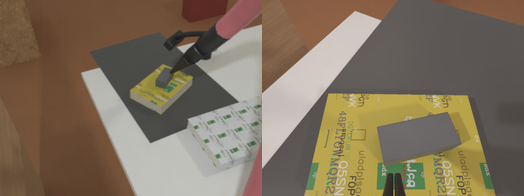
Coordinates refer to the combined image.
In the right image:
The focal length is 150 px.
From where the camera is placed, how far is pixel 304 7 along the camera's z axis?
1.340 metres

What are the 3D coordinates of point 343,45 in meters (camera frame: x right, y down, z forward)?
(-0.092, -0.097, 0.285)

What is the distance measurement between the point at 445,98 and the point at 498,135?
0.304 ft

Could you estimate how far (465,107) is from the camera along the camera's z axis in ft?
0.629

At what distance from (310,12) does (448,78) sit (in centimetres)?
150.2

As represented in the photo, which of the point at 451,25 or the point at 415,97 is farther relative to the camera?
the point at 451,25

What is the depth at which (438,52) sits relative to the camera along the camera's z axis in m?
0.281

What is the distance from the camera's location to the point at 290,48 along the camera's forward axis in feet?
1.821

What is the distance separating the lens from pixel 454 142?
14.1 cm

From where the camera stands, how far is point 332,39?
29.2cm

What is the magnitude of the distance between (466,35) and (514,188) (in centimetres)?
26.7

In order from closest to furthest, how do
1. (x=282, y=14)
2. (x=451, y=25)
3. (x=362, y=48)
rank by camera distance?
(x=362, y=48), (x=451, y=25), (x=282, y=14)

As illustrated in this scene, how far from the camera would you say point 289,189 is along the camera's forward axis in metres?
0.169

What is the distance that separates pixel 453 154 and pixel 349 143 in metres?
0.114

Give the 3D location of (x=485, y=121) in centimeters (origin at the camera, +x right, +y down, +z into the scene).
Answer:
(13.2, 3.4, 21.8)

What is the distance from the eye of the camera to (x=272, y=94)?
229 mm

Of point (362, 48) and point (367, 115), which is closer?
point (367, 115)
